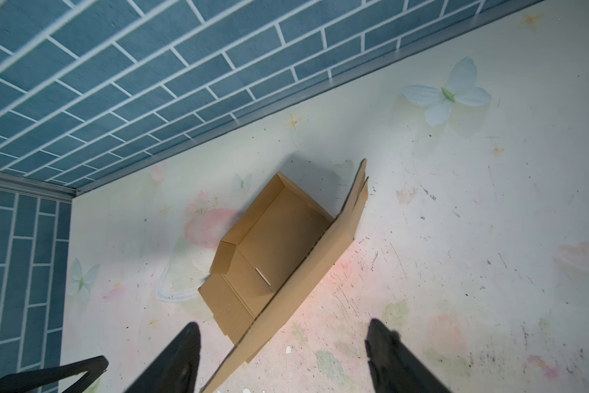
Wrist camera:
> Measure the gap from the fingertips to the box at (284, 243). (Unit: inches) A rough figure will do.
12
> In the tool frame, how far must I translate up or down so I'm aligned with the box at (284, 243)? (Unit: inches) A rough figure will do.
down 6
